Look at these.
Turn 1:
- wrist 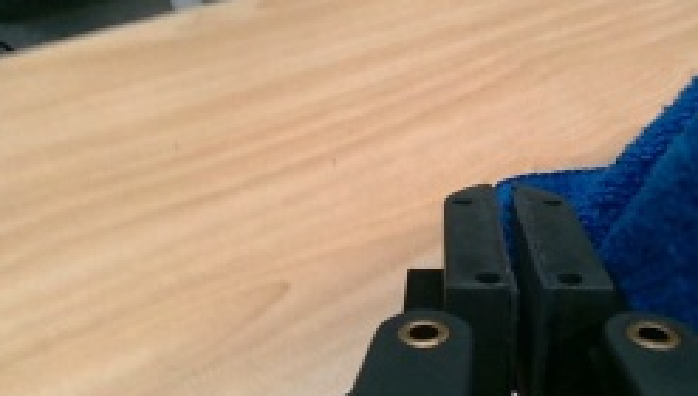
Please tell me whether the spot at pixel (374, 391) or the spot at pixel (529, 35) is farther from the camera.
the spot at pixel (529, 35)
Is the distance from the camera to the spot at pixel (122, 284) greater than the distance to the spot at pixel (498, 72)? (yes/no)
no
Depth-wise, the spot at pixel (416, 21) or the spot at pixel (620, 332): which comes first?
the spot at pixel (620, 332)
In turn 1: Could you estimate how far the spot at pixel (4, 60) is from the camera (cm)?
29.5 cm
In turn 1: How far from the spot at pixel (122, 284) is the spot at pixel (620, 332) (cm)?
17.6 cm
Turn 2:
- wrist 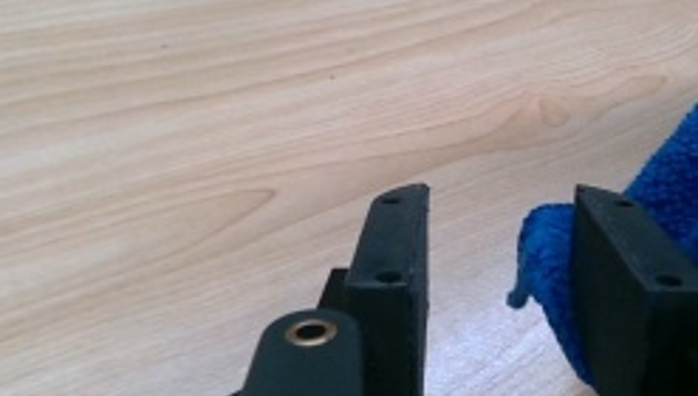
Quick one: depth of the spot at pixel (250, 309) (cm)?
16.6 cm
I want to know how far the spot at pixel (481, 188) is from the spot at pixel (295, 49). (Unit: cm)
9.3 cm
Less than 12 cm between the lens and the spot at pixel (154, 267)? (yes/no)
no
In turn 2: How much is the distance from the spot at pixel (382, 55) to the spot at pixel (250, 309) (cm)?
11.8 cm
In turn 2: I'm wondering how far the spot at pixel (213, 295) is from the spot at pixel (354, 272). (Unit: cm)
9.8 cm
